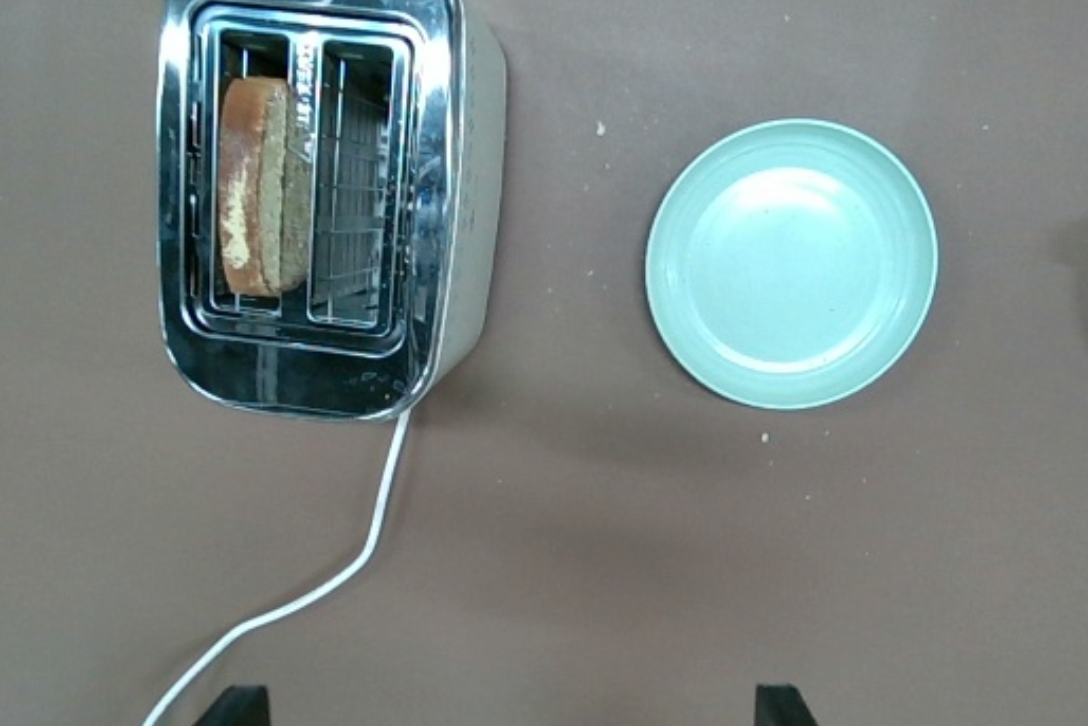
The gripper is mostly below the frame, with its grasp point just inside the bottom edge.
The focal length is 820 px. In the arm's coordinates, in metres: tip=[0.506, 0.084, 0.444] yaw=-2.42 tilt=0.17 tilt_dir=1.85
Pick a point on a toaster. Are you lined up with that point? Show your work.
Toaster: at (458, 130)
Where the gripper would land: (598, 329)
Error right in the image ≈ -0.063 m
Error up in the image ≈ 0.130 m
Image right, in the arm's axes = (cos(yaw), sin(yaw)) = (cos(-2.42), sin(-2.42)) = (-0.751, -0.661)
Image up, in the arm's axes = (-sin(yaw), cos(yaw)) = (0.661, -0.751)
Move = error right · image right + error up · image up = -0.063 · (-0.751, -0.661) + 0.130 · (0.661, -0.751) = (0.133, -0.056) m
Goal = tip + move = (0.506, 0.084) + (0.133, -0.056) = (0.639, 0.028) m
Distance to move = √(0.133² + (-0.056)²) = 0.144 m
Lined up (within 0.02 m)? 0.144 ≥ 0.02, so no
